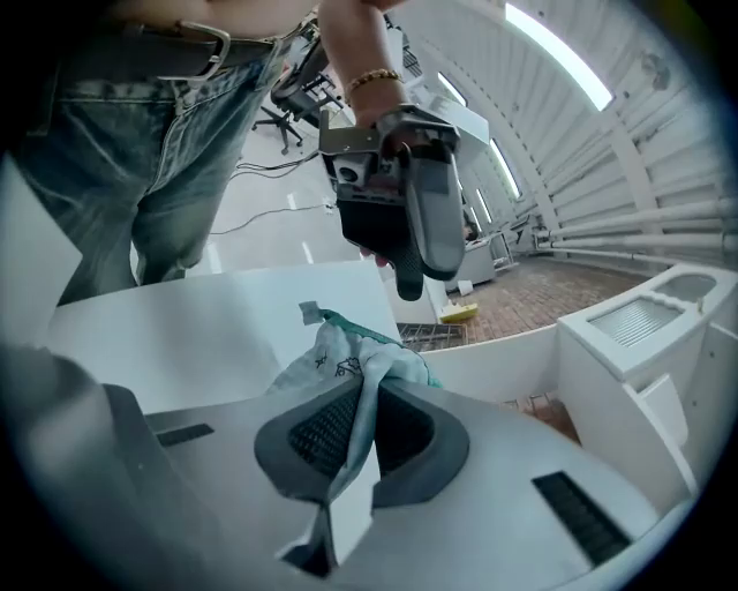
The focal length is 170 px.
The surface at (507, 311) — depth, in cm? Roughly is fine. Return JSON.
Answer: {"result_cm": 122}
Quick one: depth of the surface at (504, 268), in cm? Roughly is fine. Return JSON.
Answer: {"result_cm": 247}
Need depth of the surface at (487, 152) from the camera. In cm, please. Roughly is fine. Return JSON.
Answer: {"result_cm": 275}
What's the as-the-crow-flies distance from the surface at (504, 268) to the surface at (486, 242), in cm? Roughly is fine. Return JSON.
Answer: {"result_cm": 71}
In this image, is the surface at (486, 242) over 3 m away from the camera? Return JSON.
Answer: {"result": false}
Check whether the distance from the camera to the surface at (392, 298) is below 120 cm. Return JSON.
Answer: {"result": false}
